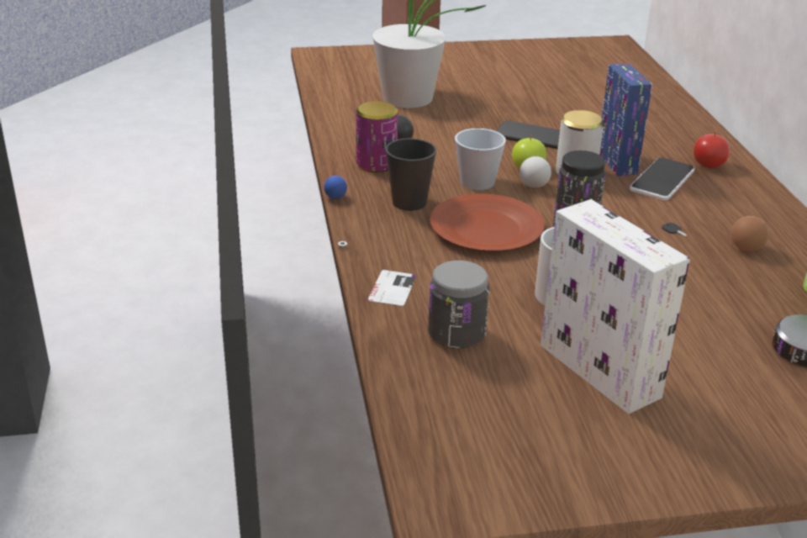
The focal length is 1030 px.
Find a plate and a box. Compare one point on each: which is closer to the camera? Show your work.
Plate: pixel (487, 222), depth: about 170.5 cm
Box: pixel (613, 303), depth: about 126.7 cm
Comparison: 126.7 < 170.5
Answer: box
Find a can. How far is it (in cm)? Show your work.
Location: (375, 134)
Edges: (376, 101), (376, 171)
Apparent size = 171 - 101 = 70 px
Actual size: about 12.5 cm
Distance = focal length * actual size / apparent size = 1030 * 12.5 / 70 = 183.9 cm
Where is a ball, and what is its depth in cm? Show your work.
Location: (749, 234)
Edges: (731, 233), (767, 233)
Apparent size = 767 - 731 = 36 px
Actual size: about 5.4 cm
Distance = focal length * actual size / apparent size = 1030 * 5.4 / 36 = 154.5 cm
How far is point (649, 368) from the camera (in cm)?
128.1
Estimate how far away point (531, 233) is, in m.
1.66
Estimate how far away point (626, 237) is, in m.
1.26
